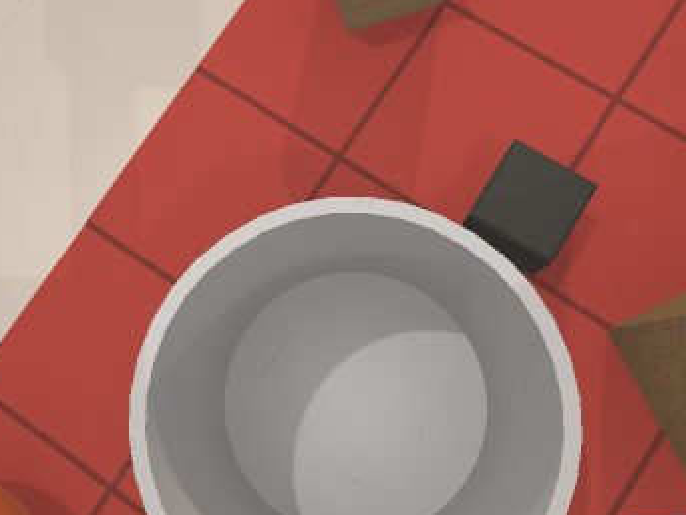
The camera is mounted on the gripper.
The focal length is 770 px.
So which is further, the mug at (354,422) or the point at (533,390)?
the mug at (354,422)
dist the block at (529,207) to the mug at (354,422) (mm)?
76 mm
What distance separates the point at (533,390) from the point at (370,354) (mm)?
70 mm
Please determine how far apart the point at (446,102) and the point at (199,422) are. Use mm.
120 mm
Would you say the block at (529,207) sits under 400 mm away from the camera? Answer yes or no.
yes
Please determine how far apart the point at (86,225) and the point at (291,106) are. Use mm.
73 mm
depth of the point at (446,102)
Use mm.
237 mm
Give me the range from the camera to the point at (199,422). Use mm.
186 mm
